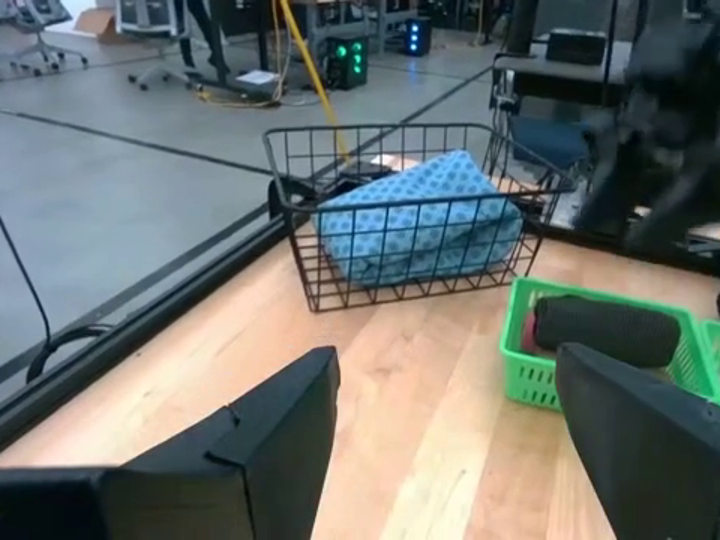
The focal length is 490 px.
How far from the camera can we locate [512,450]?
34.8 centimetres

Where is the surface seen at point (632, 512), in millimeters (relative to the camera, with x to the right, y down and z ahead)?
(44, 39, 74)

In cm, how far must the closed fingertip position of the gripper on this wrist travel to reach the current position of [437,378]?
31.4

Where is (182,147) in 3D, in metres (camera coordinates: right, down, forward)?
(-1.211, -0.840, 3.465)

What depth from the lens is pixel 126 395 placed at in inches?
15.51

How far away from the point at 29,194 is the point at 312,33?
3101 mm

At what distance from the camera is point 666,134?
1.047 feet

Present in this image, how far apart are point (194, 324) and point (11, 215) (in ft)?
8.83

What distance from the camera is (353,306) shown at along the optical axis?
49.5 cm

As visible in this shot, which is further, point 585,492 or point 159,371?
point 159,371

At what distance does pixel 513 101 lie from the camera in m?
1.03

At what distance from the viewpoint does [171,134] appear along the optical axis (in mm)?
3702

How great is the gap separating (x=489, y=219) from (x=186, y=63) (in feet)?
17.57

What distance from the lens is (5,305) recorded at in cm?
199.9

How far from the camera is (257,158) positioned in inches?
131.70

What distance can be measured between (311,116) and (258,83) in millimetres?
724

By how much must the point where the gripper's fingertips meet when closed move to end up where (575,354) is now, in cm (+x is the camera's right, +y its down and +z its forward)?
(2.3, -0.3, -1.4)

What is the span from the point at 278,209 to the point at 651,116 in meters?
0.48

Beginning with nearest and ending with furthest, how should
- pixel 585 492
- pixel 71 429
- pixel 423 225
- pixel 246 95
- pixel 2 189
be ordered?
1. pixel 585 492
2. pixel 71 429
3. pixel 423 225
4. pixel 2 189
5. pixel 246 95

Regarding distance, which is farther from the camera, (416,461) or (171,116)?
(171,116)

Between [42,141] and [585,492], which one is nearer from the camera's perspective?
[585,492]

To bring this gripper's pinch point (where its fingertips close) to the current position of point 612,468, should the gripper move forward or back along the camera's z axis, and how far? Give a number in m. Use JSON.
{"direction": "back", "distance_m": 0.029}

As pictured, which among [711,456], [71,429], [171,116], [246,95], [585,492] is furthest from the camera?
[246,95]

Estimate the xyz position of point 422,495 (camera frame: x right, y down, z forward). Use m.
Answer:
(0.042, 0.151, 0.320)

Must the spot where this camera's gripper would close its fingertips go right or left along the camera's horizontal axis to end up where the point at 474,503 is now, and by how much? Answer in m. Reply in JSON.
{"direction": "right", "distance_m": 0.056}

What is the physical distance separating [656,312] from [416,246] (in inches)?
9.10

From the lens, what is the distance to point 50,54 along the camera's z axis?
4981 millimetres
